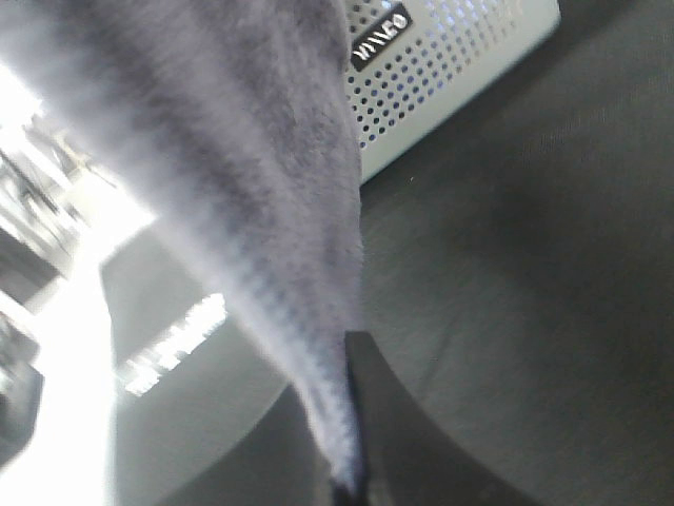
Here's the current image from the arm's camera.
Relative to the camera, the surface at (106, 294) sits at a depth of 61.8 cm.
The distance between the lens and the surface at (161, 287) is 54.5 cm.
The distance separating the surface at (496, 372) and the surface at (82, 371) is roughly 43.1 cm.
The surface at (496, 372) lies at roughly 25.2 cm from the camera.
The camera sees the surface at (539, 284) at a depth of 27.1 cm.
The surface at (82, 371) sits 52.4 cm from the camera.
A straight line from the surface at (539, 284) to the surface at (378, 158) would be 18.0 cm long.
The surface at (246, 362) appears at a camera distance of 37.5 cm.
